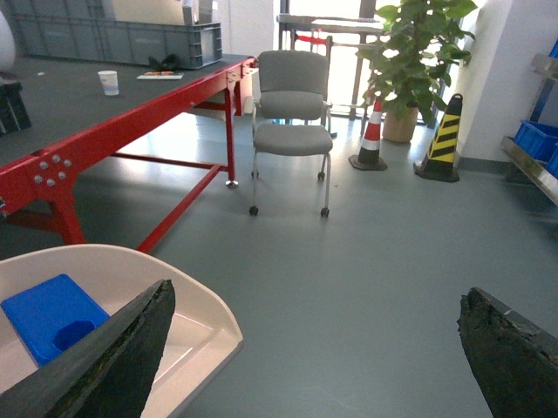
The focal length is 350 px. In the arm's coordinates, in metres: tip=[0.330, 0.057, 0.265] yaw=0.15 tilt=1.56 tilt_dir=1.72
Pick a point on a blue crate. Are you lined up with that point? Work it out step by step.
Blue crate: pixel (53, 313)
Going straight down, the gripper lands: below the picture
Offset right in the picture ≈ -0.173 m
Offset up in the picture ≈ 0.095 m
Picture right, in the arm's axes = (cos(yaw), sin(yaw)) = (cos(0.15), sin(0.15)) = (0.989, 0.149)
Picture up, in the arm's axes = (-sin(yaw), cos(yaw)) = (-0.149, 0.989)
Move = offset right · picture right + offset up · picture up = -0.173 · (0.989, 0.149) + 0.095 · (-0.149, 0.989) = (-0.185, 0.068) m
Target = tip + move = (0.330, 0.057) + (-0.185, 0.068) = (0.145, 0.125) m
Length of the move = √((-0.185)² + 0.068²) = 0.197 m
Lined up (within 0.02 m)? 0.197 ≥ 0.02, so no
